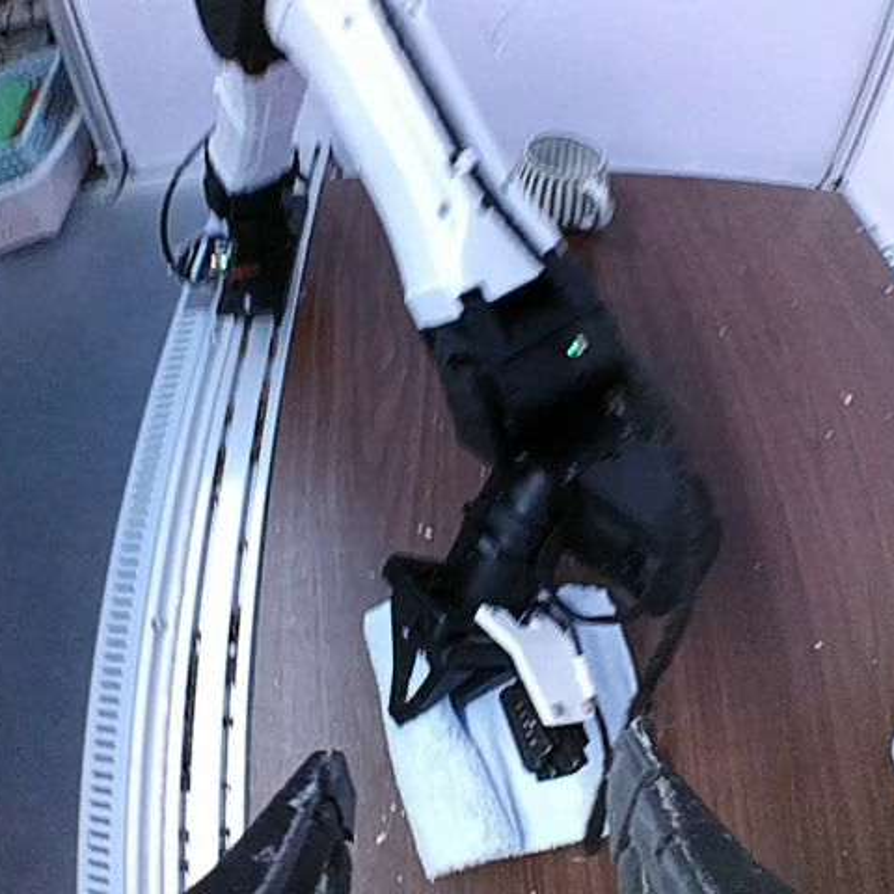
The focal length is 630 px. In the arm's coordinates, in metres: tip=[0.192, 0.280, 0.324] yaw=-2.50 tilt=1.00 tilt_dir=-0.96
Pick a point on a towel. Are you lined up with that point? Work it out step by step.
Towel: pixel (477, 809)
Spot straight below the gripper: (462, 805)
Offset right in the image ≈ 0.009 m
Offset up in the image ≈ -0.002 m
Image right, in the arm's axes = (cos(yaw), sin(yaw)) = (cos(-2.50), sin(-2.50)) = (-0.801, -0.598)
Image up, in the arm's axes = (-sin(yaw), cos(yaw)) = (0.598, -0.801)
Move = offset right · image right + offset up · image up = 0.009 · (-0.801, -0.598) + (-0.002) · (0.598, -0.801) = (-0.008, -0.004) m
New position = tip + move = (0.192, 0.280) + (-0.008, -0.004) = (0.184, 0.276) m
Length of the move = √((-0.008)² + (-0.004)²) = 0.009 m
Lined up (within 0.02 m)? 0.009 < 0.02, so yes
